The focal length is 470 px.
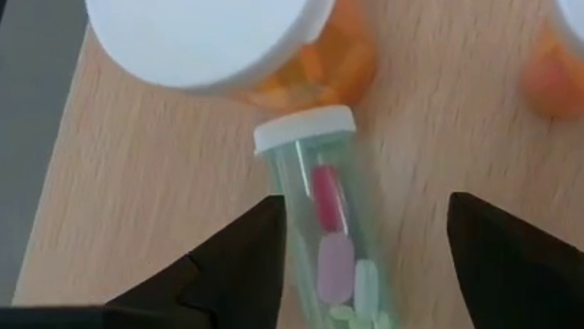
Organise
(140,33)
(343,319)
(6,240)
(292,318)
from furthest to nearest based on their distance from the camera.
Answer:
(6,240) > (292,318) > (343,319) > (140,33)

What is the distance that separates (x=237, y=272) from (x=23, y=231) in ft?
5.258

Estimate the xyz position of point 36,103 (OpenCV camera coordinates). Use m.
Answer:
(-0.776, -0.190, 1.465)

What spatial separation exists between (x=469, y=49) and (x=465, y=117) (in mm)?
18

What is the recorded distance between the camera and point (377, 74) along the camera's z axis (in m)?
0.129

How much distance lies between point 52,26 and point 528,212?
63.94 inches

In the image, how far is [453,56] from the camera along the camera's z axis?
12.2 centimetres

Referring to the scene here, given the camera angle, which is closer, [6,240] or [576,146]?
[576,146]

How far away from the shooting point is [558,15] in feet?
0.199

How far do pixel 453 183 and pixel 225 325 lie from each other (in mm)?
77

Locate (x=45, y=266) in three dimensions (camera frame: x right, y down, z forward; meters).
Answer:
(-0.082, 0.034, 0.164)

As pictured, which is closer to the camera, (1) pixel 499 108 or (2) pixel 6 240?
(1) pixel 499 108

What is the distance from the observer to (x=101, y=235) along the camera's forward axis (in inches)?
6.17

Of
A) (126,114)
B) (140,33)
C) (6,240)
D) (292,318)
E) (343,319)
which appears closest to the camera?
(140,33)

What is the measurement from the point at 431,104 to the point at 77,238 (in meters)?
0.121

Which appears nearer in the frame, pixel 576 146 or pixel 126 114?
pixel 576 146

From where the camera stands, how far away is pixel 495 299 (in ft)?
0.268

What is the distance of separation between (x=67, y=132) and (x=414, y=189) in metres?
0.117

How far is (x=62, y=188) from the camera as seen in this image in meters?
0.163

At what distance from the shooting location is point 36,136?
1.457 meters

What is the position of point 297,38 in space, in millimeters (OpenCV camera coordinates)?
(1, -19, 70)

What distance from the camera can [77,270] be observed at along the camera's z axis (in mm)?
159

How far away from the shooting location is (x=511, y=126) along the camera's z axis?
0.381ft
